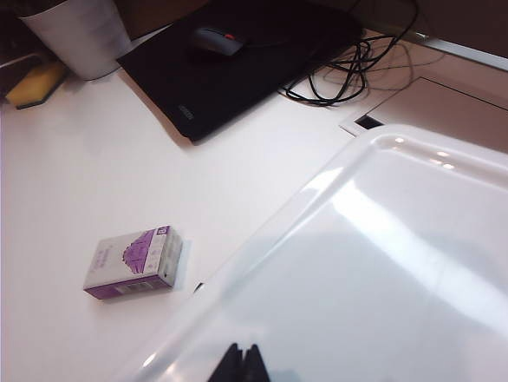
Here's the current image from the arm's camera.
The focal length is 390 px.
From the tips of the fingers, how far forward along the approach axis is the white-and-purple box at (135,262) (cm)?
20.1 centimeters
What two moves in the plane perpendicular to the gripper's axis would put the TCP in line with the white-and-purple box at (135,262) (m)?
0.122 meters to the left, 0.137 meters down
